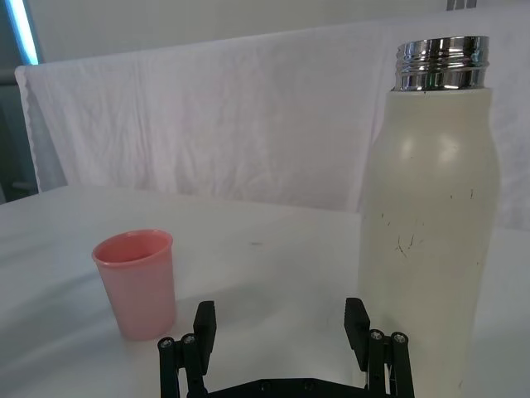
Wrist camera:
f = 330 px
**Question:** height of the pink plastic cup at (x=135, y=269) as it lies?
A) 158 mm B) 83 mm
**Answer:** B

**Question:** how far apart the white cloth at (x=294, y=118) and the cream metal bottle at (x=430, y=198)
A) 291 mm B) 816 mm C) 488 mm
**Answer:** C

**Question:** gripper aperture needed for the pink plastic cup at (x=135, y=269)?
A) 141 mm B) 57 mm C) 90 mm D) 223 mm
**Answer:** B

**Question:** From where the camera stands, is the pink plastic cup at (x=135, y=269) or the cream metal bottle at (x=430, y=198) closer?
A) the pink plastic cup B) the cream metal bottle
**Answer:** B

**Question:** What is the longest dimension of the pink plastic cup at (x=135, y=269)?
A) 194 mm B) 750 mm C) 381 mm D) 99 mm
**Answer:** D

